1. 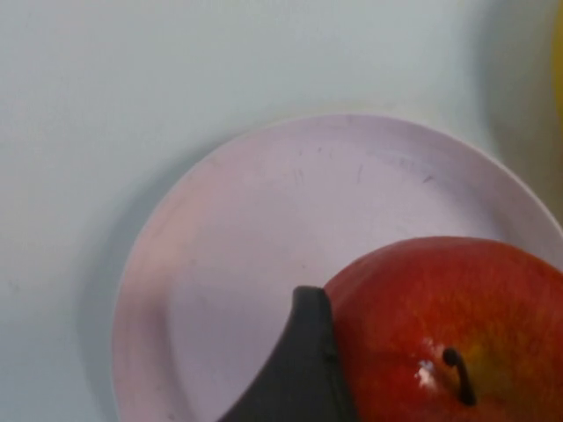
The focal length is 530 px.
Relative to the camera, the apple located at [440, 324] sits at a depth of 9.9 centimetres.
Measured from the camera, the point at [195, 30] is 25.8 centimetres away.
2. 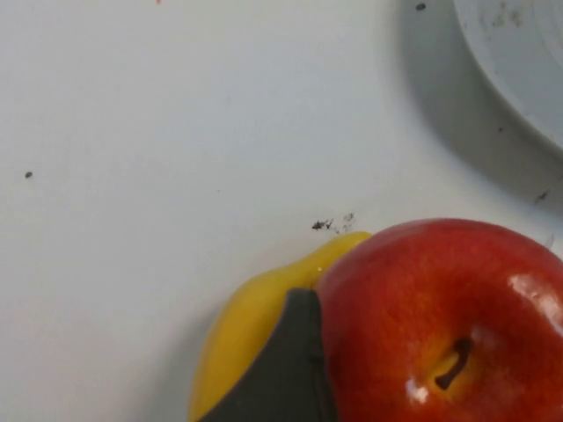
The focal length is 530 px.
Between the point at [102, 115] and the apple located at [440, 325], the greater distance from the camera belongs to the point at [102, 115].
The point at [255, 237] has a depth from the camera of 20.5 centimetres.
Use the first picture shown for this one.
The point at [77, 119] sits 25.9 centimetres from the camera.
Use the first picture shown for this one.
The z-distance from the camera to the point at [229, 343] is 23.2 centimetres.
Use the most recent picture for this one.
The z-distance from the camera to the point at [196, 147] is 21.9 centimetres.
